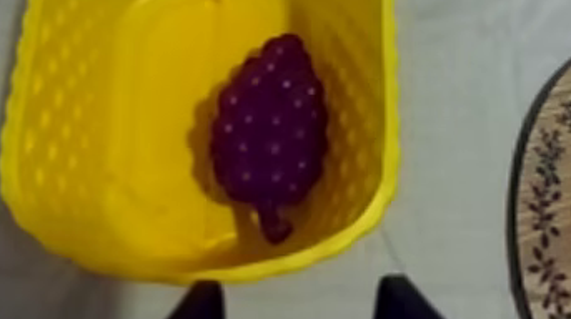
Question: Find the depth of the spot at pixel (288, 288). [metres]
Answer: Depth: 0.393 m.

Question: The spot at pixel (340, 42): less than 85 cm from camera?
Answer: yes

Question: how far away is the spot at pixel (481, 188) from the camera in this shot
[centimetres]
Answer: Depth: 41.3 cm.

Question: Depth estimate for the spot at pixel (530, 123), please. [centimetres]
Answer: About 42.6 cm from the camera.

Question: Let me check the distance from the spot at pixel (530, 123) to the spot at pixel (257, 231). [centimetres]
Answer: Estimated: 20.3 cm.

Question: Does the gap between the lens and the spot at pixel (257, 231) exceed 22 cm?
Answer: yes

